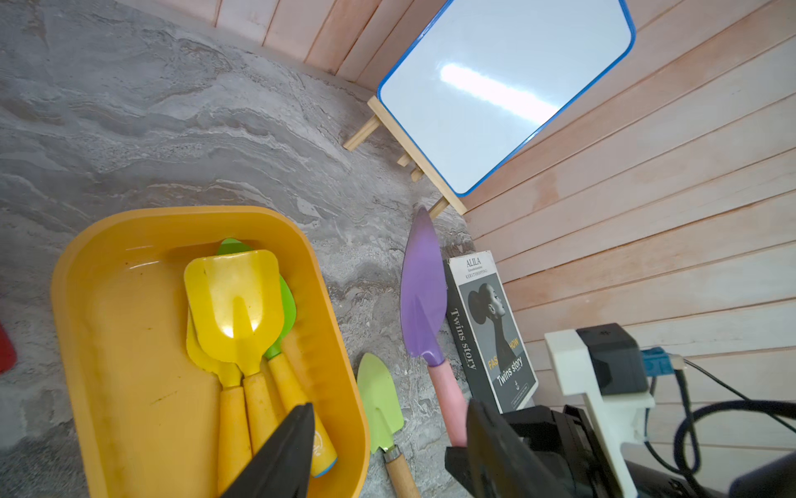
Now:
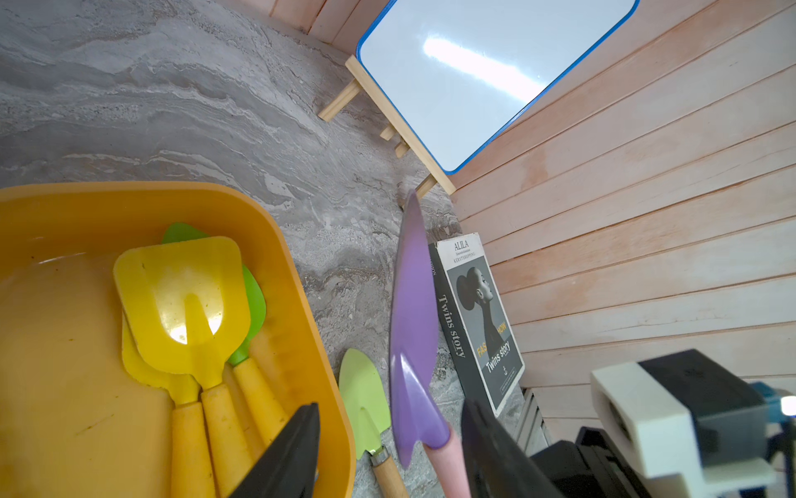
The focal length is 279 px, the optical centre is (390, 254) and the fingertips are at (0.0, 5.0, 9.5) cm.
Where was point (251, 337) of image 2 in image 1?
[283, 336]
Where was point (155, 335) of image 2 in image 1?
[210, 329]
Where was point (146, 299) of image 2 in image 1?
[205, 299]
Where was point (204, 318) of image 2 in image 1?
[247, 317]
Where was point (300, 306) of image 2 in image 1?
[326, 311]
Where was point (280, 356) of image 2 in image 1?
[306, 354]
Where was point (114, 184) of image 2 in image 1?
[185, 208]
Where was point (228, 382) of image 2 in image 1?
[264, 371]
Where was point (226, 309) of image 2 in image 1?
[265, 311]
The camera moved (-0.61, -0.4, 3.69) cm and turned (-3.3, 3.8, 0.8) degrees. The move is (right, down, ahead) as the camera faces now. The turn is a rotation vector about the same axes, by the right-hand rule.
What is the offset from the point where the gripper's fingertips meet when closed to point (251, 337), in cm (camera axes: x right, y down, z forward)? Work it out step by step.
Same point in image 1: (283, 336)
Lens distortion: small
With the camera's turn undone = (283, 336) rotated by (3.3, -3.8, -0.8) degrees = (264, 322)
Disparity in y = 322 - 337 = -15 px
Pixels from centre = 322 - 254 = 68 px
Depth = (focal length * move down - pixels from centre * move ahead) / disparity = (279 * (-0.4) - 68 * 3.69) / (-15) = (-111.6 - 250.92) / (-15) = -362.52 / (-15) = 24.2 cm
Right of the camera: about -12.0 cm
Down from the camera: about 6.7 cm
From the fingertips = (right, down, depth) - fingertips = (-12.0, 6.7, 24.2) - (0.0, 5.0, 9.5) = (-12.0, 1.7, 14.7) cm
Between the fingers? no
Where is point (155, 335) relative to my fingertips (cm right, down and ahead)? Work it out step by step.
Same point in image 1: (210, 329)
Lens distortion: small
With the camera's turn undone = (210, 329) rotated by (3.3, -3.8, -0.8) degrees = (186, 318)
Disparity in x = 186 - 155 = 31 px
Pixels from centre = 186 - 390 = -204 px
Depth = (focal length * move right - pixels from centre * move ahead) / disparity = (279 * (-0.61) - (-204) * 3.69) / 31 = (-170.19 - (-752.76)) / 31 = 582.57 / 31 = 18.8 cm
Right of the camera: about -15.9 cm
Down from the camera: about 5.1 cm
From the fingertips = (right, down, depth) - fingertips = (-15.9, 5.1, 18.8) - (0.0, 5.0, 9.5) = (-15.9, 0.1, 9.3) cm
Between the fingers? no
